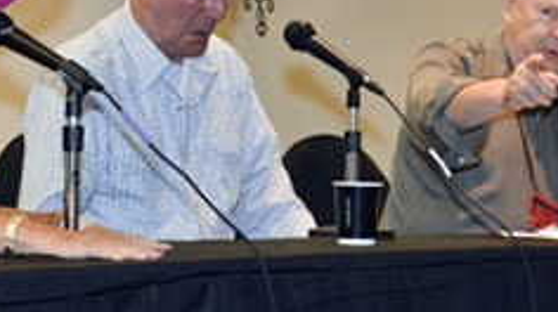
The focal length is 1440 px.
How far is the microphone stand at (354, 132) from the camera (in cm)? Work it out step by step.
Edge pixels: (355, 85), (351, 180)
True span across the view ~ 16.0 cm
Span in pixels = sqrt((355 - 351)**2 + (180 - 85)**2) = 95 px
Distance from the camera = focal length * true span / span in pixels = 1440 * 16.0 / 95 = 242.5 cm
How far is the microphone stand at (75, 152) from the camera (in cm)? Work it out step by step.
Edge pixels: (76, 82), (69, 229)
True span across the view ~ 22.0 cm
Span in pixels = sqrt((76 - 69)**2 + (229 - 82)**2) = 147 px
Distance from the camera = focal length * true span / span in pixels = 1440 * 22.0 / 147 = 215.5 cm
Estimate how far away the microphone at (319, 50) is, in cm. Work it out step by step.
Edge pixels: (283, 31), (385, 90)
True span across the view ~ 19.9 cm
Span in pixels = sqrt((385 - 283)**2 + (90 - 31)**2) = 118 px
Distance from the camera = focal length * true span / span in pixels = 1440 * 19.9 / 118 = 242.8 cm
